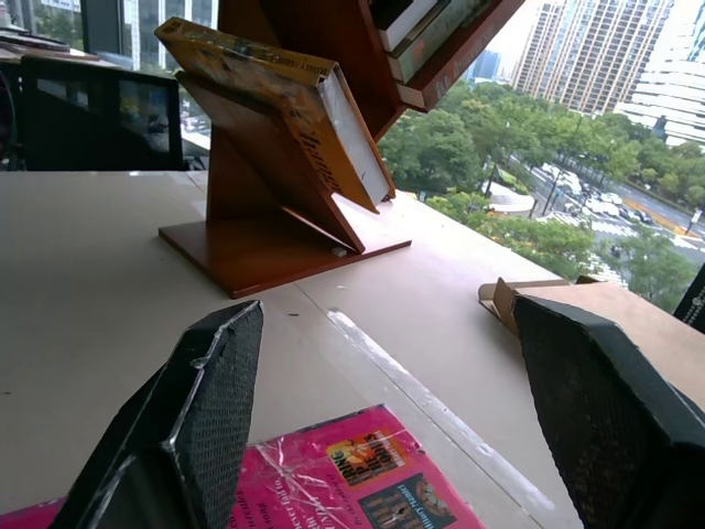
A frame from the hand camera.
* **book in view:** yes
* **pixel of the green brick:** can't see any green brick
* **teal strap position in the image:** can't see any teal strap
